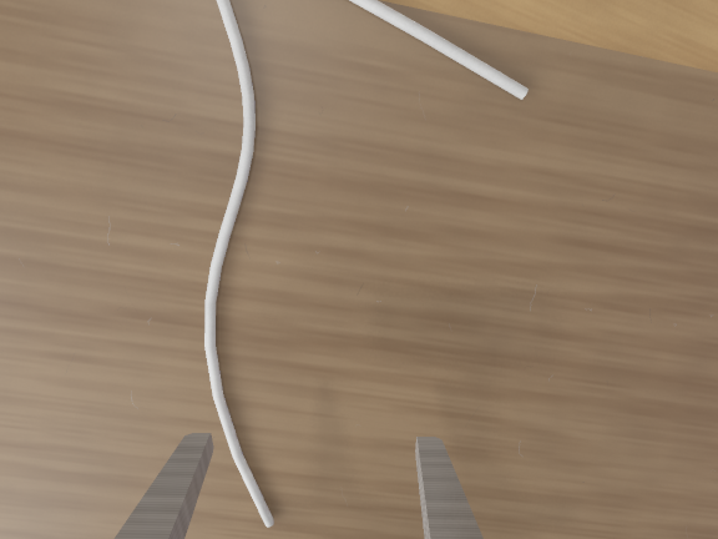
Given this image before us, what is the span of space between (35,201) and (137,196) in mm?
42

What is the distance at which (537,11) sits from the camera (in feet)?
0.656

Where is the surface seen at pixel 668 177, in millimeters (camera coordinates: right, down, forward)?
(137, -40, 220)

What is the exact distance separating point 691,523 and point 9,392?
35.5 centimetres

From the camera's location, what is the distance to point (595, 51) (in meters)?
0.205

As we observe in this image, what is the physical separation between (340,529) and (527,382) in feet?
0.403

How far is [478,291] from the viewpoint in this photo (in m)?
0.226

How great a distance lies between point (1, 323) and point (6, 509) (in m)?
0.098

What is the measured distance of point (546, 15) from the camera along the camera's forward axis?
20.0 cm

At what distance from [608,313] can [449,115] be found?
120 millimetres

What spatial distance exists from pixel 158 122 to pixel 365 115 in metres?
0.085

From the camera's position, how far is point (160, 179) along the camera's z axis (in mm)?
205

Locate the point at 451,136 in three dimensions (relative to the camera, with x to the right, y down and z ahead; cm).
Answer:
(3.9, -5.6, 20.9)

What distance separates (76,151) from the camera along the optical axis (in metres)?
0.200

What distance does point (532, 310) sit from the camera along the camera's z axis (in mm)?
230

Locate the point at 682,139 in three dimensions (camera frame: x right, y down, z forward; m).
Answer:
(0.141, -0.056, 0.216)

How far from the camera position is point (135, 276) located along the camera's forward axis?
0.701ft

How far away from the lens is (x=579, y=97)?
0.684 ft
